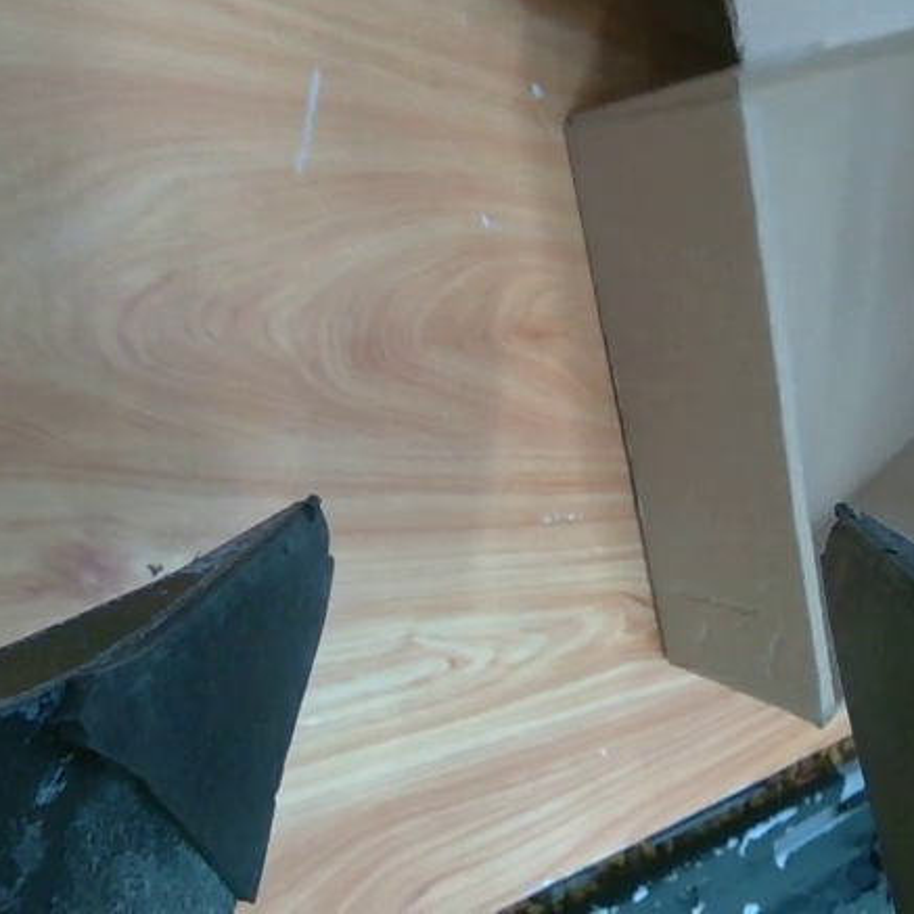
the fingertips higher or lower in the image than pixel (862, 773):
higher
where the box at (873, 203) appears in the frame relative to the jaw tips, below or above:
above
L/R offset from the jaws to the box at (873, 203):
right 12 cm
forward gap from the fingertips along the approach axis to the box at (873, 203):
24 cm
